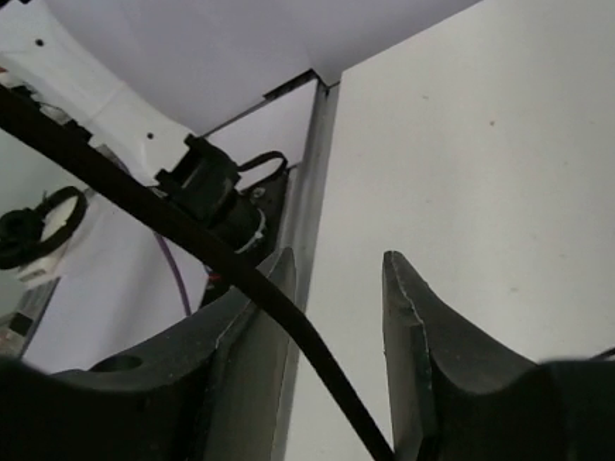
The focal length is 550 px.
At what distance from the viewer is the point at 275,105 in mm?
868

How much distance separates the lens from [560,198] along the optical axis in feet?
1.414

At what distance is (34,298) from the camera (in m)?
0.982

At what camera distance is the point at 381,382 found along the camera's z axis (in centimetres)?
43.6

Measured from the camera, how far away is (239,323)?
0.095 meters

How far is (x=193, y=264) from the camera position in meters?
0.729

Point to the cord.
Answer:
(192, 223)

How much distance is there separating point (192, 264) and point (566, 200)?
47.2 centimetres

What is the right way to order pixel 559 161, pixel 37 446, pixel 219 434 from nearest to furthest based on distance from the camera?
1. pixel 37 446
2. pixel 219 434
3. pixel 559 161

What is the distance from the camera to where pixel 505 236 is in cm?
44.3

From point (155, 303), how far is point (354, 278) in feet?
1.028

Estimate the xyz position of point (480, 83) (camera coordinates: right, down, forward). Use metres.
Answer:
(0.191, -0.162, 0.586)

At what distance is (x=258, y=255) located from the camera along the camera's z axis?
0.636 meters

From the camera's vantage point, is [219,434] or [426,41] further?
[426,41]

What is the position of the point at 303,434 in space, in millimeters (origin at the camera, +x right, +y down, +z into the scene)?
(-2, 164, 454)

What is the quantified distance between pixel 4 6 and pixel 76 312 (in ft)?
1.605

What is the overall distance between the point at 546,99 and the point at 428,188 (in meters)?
0.143

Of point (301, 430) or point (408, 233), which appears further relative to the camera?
point (408, 233)
